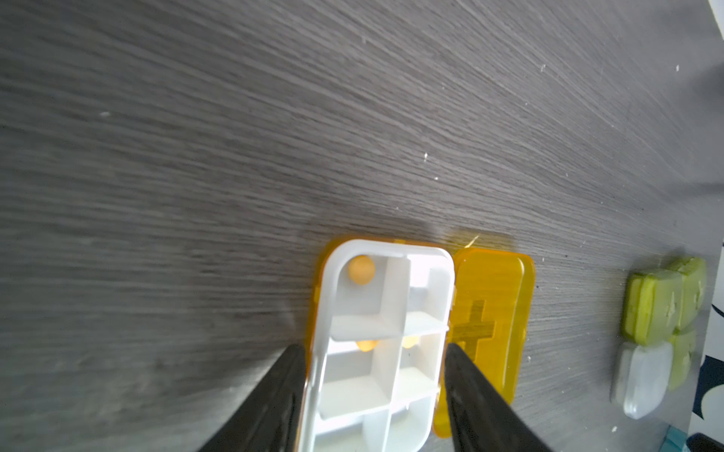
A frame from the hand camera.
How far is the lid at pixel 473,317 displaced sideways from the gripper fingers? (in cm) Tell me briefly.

Looks like 6.0 cm to the right.

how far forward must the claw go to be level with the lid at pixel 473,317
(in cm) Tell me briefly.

Approx. 4.2 cm.

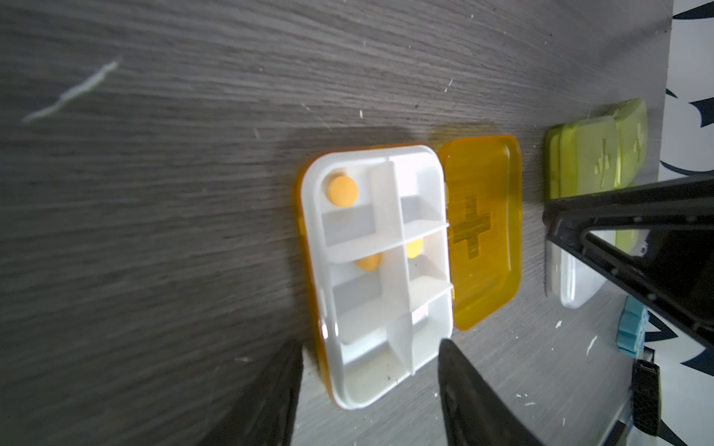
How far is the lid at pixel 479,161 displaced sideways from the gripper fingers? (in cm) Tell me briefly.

Looks like 6.6 cm to the right.

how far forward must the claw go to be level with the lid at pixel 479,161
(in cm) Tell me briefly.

Approx. 7.6 cm.

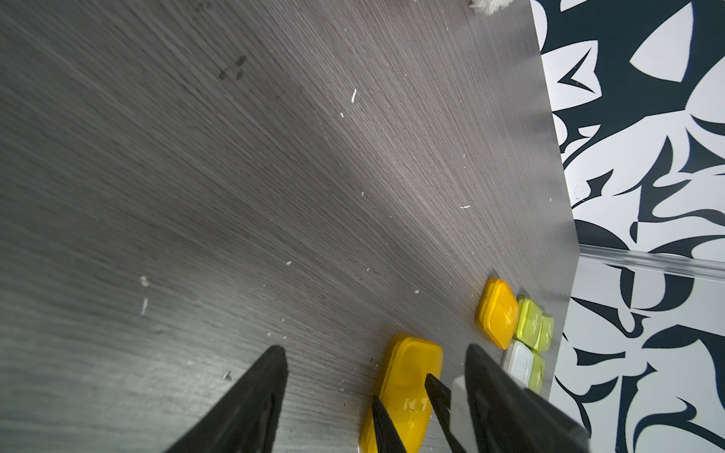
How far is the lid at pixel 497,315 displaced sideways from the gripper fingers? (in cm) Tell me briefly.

Looks like 17.3 cm to the right.

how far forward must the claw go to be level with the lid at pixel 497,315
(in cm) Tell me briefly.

Approx. 18.7 cm.

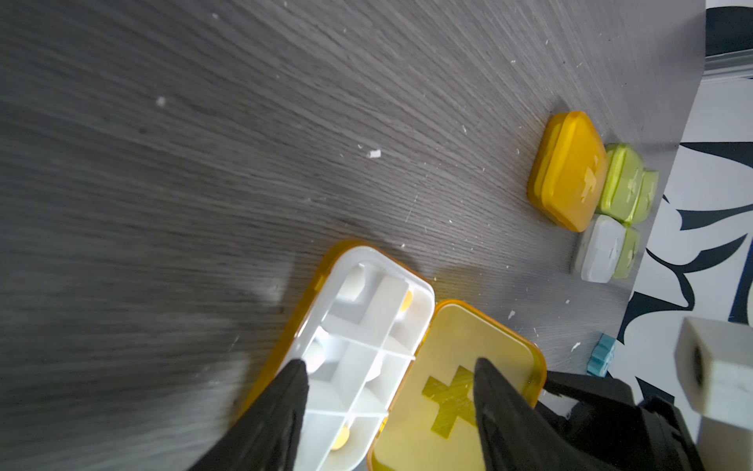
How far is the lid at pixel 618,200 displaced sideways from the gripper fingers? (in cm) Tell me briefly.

Looks like 25.4 cm to the right.

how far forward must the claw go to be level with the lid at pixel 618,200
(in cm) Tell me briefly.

Approx. 20.2 cm.

